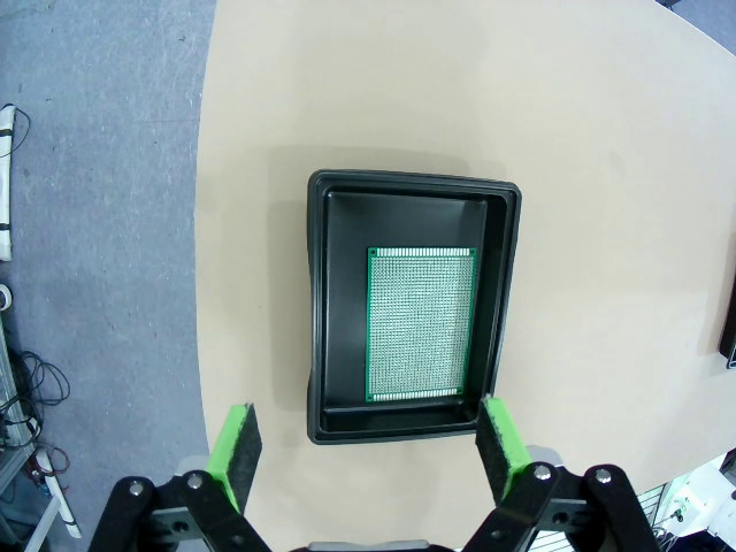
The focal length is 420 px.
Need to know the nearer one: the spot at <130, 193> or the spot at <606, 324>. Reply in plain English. The spot at <606, 324> sits closer.
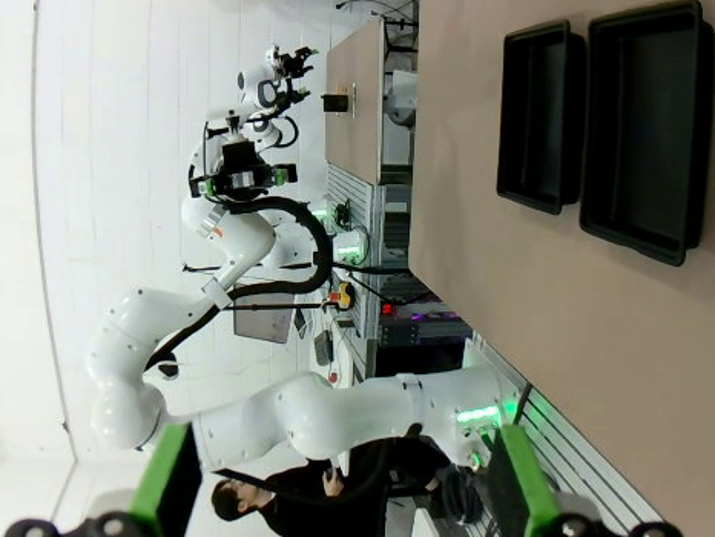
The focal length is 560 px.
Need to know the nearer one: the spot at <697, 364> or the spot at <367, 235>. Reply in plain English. The spot at <697, 364> sits closer.
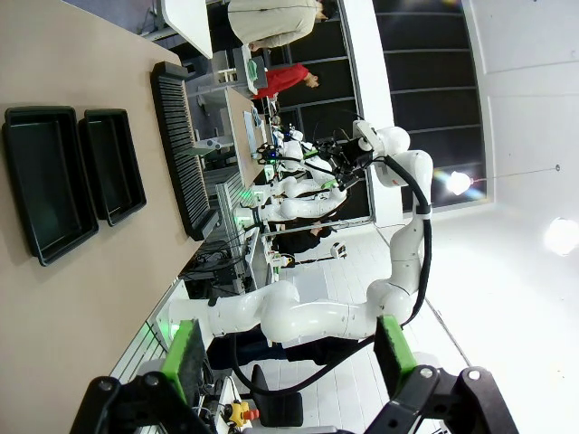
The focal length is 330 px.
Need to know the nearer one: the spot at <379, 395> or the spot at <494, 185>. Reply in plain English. The spot at <379, 395> sits closer.
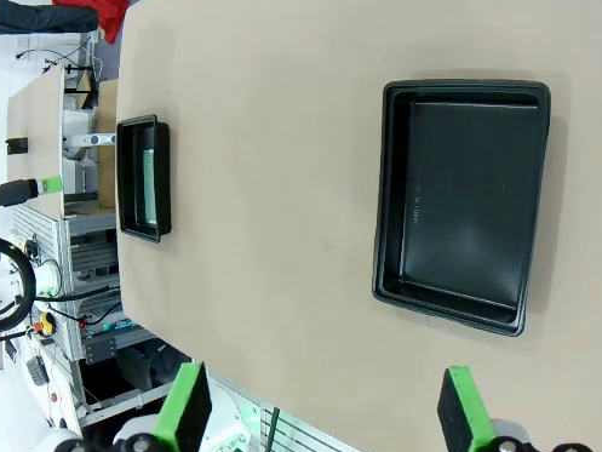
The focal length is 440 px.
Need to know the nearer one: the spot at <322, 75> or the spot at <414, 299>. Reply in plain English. The spot at <414, 299> sits closer.
